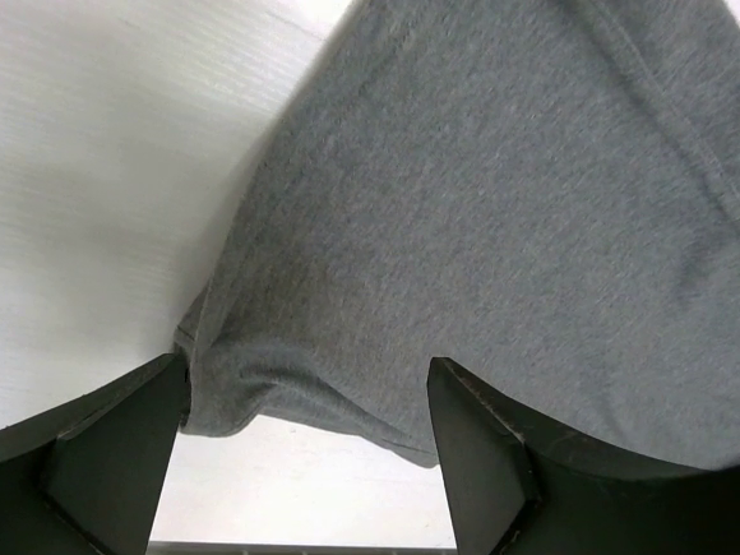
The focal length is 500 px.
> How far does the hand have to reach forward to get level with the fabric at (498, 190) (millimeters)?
Around 92 millimeters.
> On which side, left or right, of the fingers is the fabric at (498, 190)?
Right.
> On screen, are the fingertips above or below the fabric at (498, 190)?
Below.
